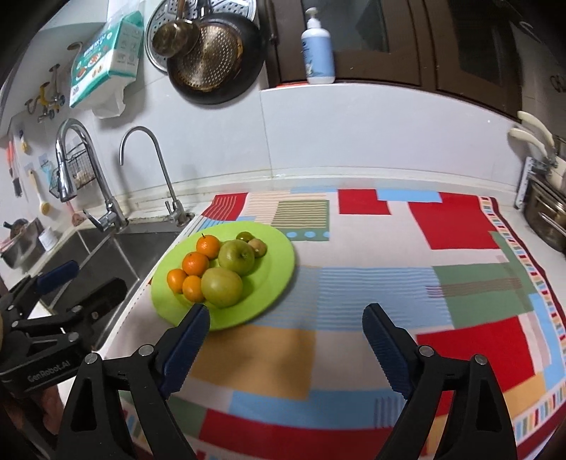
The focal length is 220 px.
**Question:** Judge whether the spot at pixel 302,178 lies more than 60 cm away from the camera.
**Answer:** no

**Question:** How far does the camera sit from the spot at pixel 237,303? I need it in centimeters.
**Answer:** I'd say 25.5 cm.

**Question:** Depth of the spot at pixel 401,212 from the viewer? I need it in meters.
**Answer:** I'd estimate 0.387 m.

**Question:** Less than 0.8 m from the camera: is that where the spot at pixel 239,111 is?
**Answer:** yes

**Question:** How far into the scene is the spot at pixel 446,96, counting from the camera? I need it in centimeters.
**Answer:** About 29.9 cm from the camera.

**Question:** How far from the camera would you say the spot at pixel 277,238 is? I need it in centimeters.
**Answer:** It's 33.6 cm away.

